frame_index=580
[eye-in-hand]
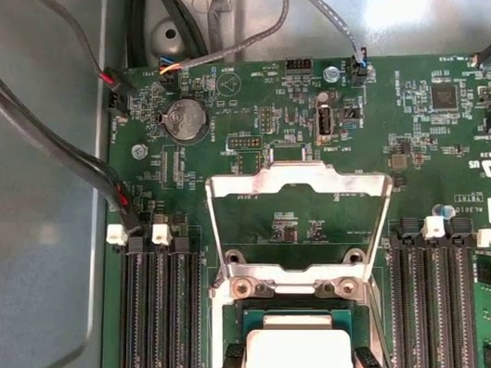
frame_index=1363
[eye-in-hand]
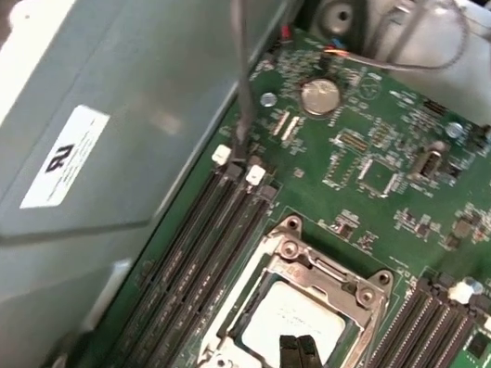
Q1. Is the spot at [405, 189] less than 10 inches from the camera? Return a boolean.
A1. true

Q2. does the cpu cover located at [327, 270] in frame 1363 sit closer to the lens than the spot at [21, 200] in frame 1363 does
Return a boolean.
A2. false

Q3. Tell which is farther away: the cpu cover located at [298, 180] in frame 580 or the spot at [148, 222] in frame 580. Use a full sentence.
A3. Of the cpu cover located at [298, 180] in frame 580 and the spot at [148, 222] in frame 580, the camera is farther from the spot at [148, 222] in frame 580.

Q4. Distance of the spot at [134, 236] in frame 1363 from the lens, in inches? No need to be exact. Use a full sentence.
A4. The distance from the camera to the spot at [134, 236] in frame 1363 is 7 inches.

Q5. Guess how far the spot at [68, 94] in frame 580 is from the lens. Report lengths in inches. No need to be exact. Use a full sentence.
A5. The range from the camera to the spot at [68, 94] in frame 580 is 6 inches.

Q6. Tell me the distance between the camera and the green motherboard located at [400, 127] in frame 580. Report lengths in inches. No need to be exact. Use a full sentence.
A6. From the look of it, the green motherboard located at [400, 127] in frame 580 is 7 inches from the camera.

